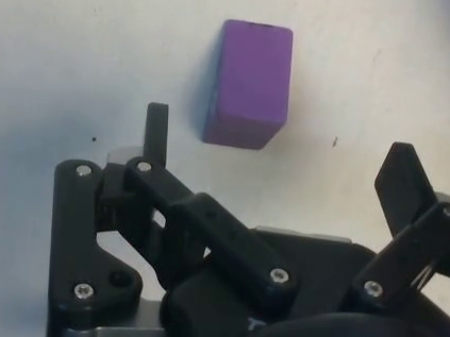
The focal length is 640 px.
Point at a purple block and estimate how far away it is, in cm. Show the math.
Location: (249, 102)
Edge pixels: (242, 147), (262, 25)
Apparent size = sqrt((262 - 242)**2 + (147 - 25)**2) = 124 px
Real size ~ 5.4 cm
Depth = focal length * real size / apparent size = 640 * 5.4 / 124 = 27.9 cm
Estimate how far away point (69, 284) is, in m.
0.14
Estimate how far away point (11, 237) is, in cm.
33.7
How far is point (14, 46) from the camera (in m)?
0.28
